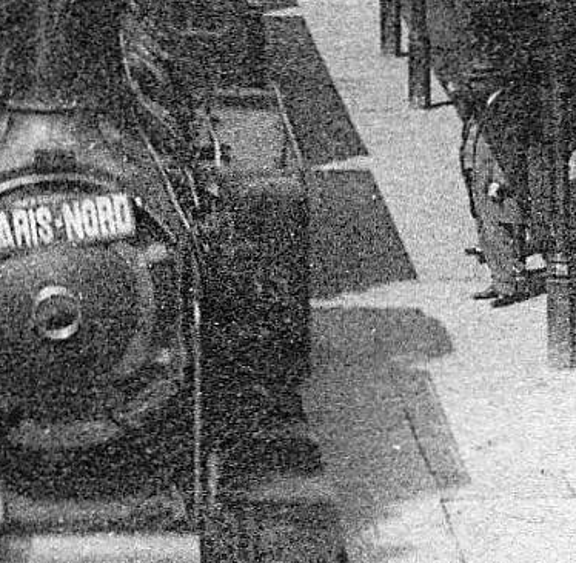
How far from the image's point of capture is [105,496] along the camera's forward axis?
932 cm

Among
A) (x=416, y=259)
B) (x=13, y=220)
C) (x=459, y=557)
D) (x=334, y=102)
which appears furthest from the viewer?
(x=334, y=102)

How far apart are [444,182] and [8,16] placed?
8.12 metres

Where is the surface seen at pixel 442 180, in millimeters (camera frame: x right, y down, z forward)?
(1070, -698, 16719)

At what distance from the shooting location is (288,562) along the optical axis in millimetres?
9416

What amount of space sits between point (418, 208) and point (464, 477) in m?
4.60

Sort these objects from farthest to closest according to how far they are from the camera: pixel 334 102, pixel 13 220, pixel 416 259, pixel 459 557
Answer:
pixel 334 102 > pixel 416 259 > pixel 459 557 > pixel 13 220

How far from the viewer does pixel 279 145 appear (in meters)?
11.6

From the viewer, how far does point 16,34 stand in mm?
8891

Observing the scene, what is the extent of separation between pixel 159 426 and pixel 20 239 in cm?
96

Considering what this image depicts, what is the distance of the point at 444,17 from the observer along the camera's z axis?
18.9 metres

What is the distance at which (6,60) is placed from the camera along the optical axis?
896 centimetres

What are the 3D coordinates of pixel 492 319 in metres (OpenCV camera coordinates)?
(1.18, 0.22, 13.99)

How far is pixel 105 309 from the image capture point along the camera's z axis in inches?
351

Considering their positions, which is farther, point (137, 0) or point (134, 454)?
point (137, 0)

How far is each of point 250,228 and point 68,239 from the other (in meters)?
2.28

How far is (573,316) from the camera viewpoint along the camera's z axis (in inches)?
520

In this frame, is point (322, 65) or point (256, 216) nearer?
point (256, 216)

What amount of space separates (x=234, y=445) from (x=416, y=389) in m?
2.95

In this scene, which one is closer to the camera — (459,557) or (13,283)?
(13,283)

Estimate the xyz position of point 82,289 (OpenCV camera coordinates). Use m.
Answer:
(-0.75, 0.03, 8.87)

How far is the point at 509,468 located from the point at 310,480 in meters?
2.06

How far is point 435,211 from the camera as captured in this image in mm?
15989
